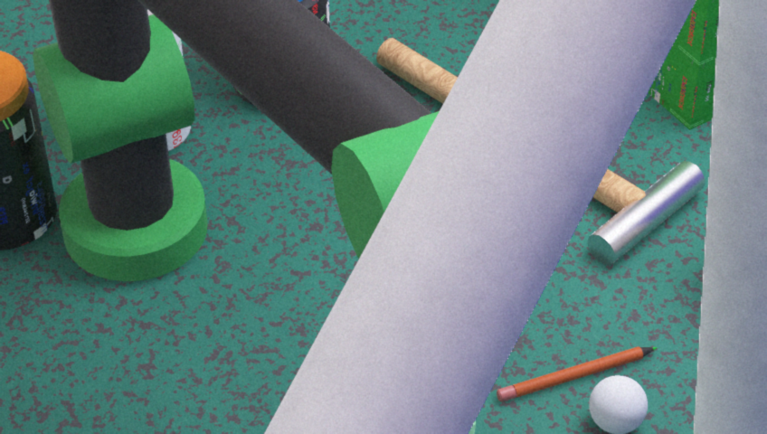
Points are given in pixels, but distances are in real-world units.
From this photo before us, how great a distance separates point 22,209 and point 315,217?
22.2 cm

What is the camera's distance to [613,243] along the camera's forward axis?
133.0cm

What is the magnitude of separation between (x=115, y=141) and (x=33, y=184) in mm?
111

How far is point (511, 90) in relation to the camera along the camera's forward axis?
1.611 feet

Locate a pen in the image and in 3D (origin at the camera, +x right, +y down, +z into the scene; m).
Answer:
(572,372), at (0.134, 0.110, 1.263)

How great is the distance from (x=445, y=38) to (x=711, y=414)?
0.70 meters

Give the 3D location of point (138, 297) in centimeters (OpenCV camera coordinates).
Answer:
(-18.2, 6.0, 133.0)

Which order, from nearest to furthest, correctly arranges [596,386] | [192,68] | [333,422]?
[333,422]
[596,386]
[192,68]

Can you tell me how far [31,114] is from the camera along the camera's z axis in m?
1.30

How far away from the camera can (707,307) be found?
83.4cm

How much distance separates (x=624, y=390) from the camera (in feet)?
3.97

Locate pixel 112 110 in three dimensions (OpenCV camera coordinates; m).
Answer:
(-0.187, -0.073, 1.235)

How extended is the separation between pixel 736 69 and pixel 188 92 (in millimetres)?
624

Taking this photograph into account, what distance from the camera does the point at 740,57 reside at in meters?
0.69

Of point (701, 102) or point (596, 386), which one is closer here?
point (596, 386)

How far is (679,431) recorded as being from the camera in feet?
4.05

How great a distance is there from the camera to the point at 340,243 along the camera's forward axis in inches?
53.80

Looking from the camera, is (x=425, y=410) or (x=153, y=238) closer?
(x=425, y=410)
